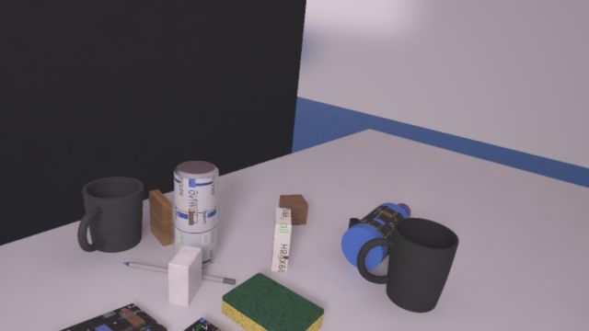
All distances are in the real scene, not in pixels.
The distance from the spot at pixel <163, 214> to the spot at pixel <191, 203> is 86 millimetres.
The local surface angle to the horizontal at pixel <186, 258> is 1°.
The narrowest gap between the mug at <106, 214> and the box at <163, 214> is 10 millimetres.
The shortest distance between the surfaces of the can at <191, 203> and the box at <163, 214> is 25 millimetres.
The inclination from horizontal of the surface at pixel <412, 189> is 0°.
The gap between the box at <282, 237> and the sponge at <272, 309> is 39 millimetres.
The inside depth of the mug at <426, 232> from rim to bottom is 84 millimetres.
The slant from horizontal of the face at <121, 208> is 87°.
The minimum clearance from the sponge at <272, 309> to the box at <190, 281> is 39 millimetres.
